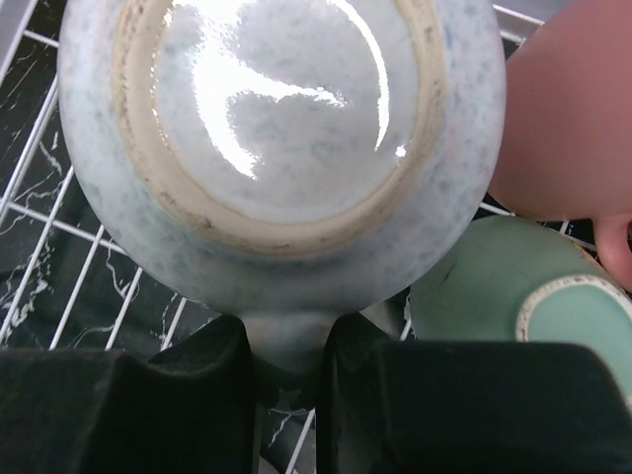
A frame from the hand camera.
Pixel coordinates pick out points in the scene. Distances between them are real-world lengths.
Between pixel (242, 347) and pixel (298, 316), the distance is 1.3 cm.
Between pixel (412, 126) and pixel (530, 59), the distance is 9.7 cm.
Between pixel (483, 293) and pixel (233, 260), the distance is 10.9 cm.
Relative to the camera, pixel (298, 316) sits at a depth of 7.9 cm.
